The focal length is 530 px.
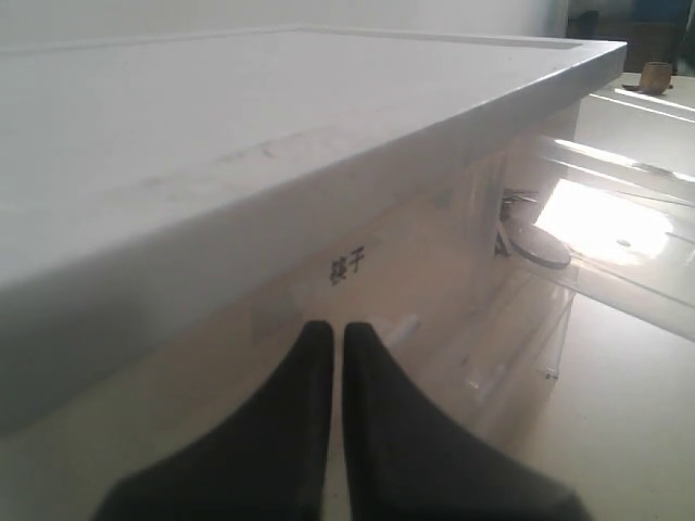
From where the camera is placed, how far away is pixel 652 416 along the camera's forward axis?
372 mm

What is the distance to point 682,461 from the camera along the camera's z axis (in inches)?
13.22

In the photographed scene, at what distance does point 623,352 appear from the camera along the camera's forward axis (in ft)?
1.43

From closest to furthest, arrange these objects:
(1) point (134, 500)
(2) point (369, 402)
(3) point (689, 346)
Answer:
1. (1) point (134, 500)
2. (2) point (369, 402)
3. (3) point (689, 346)

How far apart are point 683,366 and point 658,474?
12.6 cm

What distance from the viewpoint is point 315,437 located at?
0.07 metres

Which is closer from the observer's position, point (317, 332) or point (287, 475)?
point (287, 475)

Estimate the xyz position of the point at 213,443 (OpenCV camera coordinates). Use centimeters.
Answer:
(-1.7, 2.6, 6.8)

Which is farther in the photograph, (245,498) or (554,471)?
(554,471)

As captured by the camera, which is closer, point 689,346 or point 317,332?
point 317,332

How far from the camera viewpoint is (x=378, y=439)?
0.229 feet

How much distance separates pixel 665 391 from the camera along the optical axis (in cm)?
39.4

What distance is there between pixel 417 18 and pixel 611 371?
2.760 ft

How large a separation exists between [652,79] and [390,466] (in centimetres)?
191.2

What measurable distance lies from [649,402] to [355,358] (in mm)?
372

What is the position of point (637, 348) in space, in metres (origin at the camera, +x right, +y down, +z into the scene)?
(0.238, 0.092, 0.440)

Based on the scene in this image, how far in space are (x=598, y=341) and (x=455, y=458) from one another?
437 millimetres

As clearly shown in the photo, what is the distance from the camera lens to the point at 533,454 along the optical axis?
339 mm

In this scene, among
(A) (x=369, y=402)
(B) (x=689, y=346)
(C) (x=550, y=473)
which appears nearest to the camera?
(A) (x=369, y=402)

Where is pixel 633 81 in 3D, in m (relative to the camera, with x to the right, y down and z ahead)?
(0.958, -0.514, 1.796)

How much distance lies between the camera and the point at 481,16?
140.7cm

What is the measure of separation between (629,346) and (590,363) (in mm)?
45

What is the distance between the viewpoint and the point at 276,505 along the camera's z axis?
50 millimetres
